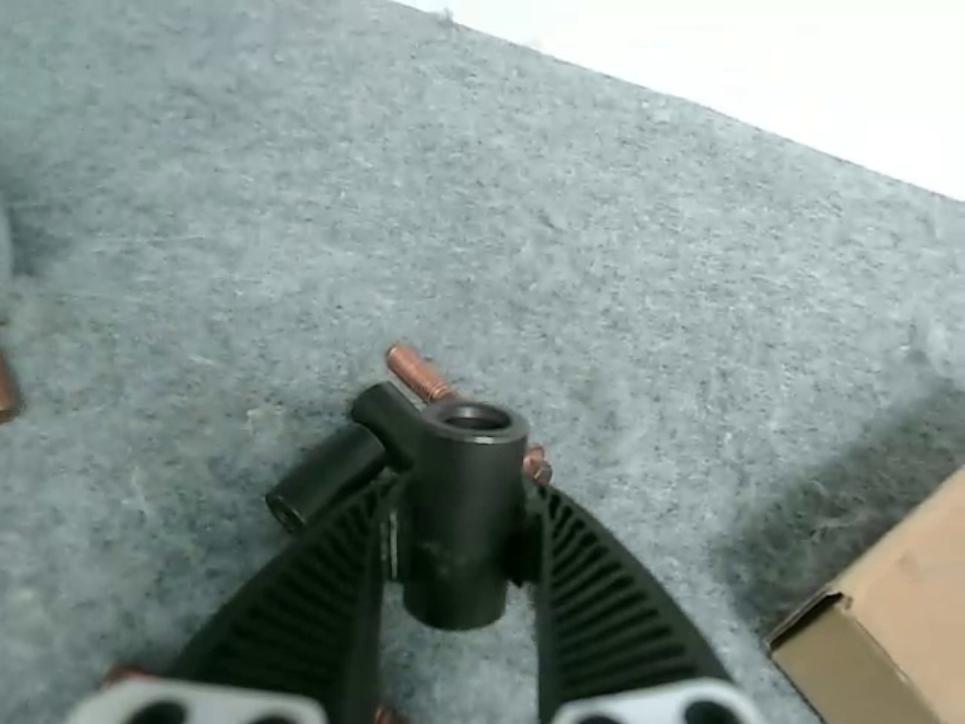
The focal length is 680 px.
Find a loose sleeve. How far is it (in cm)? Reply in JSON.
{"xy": [323, 477], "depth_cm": 19.9}
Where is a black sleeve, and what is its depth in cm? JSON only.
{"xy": [451, 453], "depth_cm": 11.3}
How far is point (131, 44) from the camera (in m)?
0.367
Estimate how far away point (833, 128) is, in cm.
39.2
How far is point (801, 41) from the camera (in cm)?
37.2
